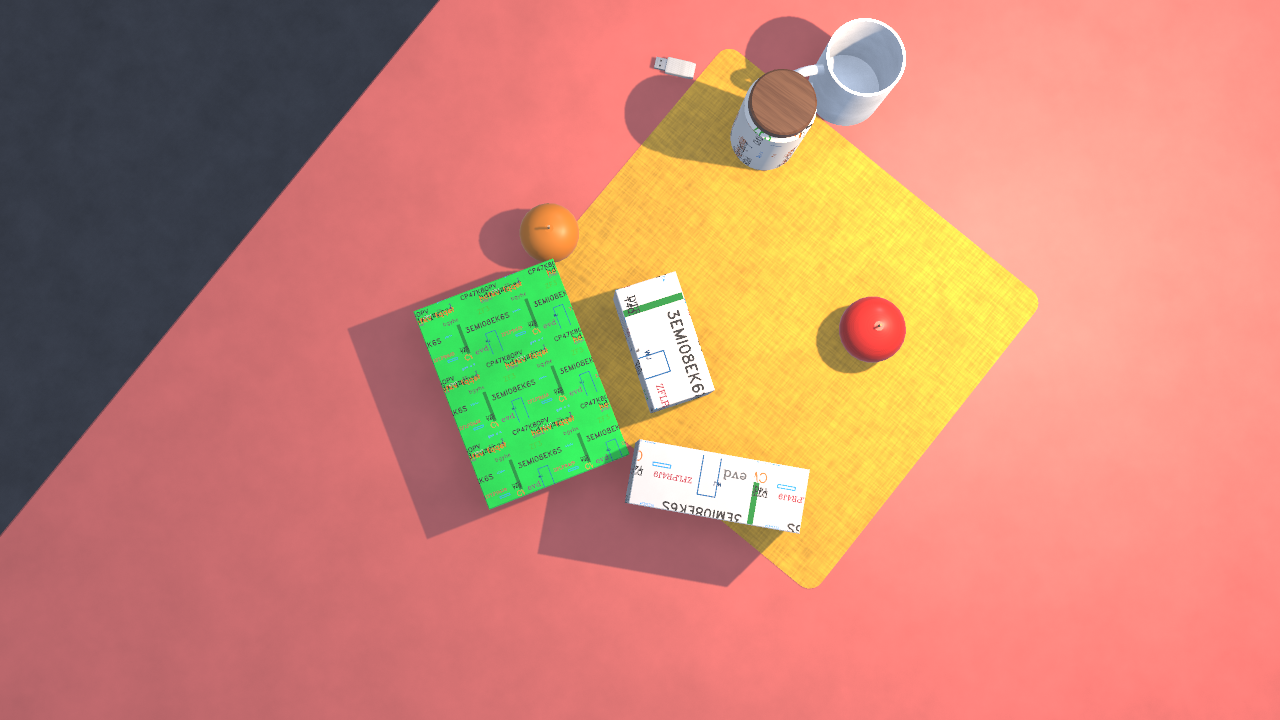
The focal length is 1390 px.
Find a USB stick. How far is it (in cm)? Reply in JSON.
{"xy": [675, 67], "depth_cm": 145.6}
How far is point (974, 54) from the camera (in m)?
1.481
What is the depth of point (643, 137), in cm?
145.5
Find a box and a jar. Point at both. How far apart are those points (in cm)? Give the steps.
Box: pixel (521, 383), depth ≈ 136.6 cm
Jar: pixel (773, 119), depth ≈ 131.7 cm
Offset in the image plane ≈ 34.8 cm
Depth offset = 136.6 - 131.7 = 4.9 cm
Straight-line distance = √(offset in the image plane² + depth offset²) = √(34.8² + 4.9²) = 35.1 cm
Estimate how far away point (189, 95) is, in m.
2.223
